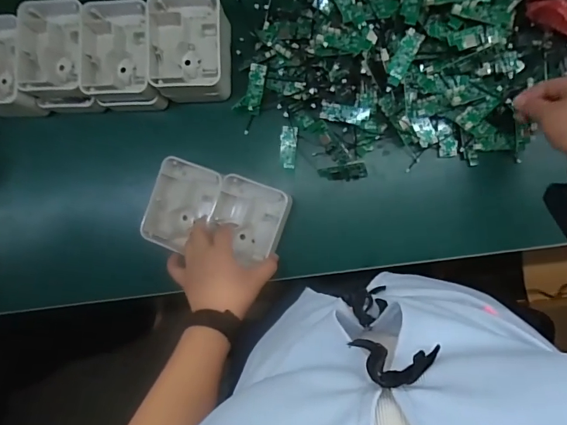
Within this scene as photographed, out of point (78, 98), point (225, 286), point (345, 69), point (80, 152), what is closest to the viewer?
point (225, 286)

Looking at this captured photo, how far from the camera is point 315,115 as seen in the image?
0.573 m

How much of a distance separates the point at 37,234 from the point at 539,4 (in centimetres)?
84.5

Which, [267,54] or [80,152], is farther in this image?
[80,152]

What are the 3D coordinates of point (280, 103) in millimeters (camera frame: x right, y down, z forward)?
(-4, -154, 571)

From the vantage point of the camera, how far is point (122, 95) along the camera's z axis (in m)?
0.584

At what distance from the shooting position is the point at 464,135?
0.550 metres

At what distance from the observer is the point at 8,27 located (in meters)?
0.606

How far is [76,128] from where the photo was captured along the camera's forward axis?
70.0cm

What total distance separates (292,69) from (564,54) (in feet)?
1.136

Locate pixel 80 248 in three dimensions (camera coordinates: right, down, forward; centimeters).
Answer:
(-41.6, 7.5, 84.1)

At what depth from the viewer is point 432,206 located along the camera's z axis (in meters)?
0.683

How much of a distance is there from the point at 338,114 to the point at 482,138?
198 mm

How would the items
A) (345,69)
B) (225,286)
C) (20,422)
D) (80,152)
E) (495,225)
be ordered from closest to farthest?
(225,286), (345,69), (495,225), (80,152), (20,422)

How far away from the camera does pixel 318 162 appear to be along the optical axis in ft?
1.946

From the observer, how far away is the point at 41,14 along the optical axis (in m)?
0.580

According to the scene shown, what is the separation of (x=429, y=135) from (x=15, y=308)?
76.4cm

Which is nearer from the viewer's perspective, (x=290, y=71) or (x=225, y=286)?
(x=225, y=286)

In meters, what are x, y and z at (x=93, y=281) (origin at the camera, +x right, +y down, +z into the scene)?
(-0.404, 0.146, 0.873)

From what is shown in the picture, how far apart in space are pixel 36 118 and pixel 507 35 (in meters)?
0.682

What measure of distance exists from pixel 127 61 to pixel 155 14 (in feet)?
0.251

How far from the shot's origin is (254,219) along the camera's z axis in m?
0.587

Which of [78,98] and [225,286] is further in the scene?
[78,98]
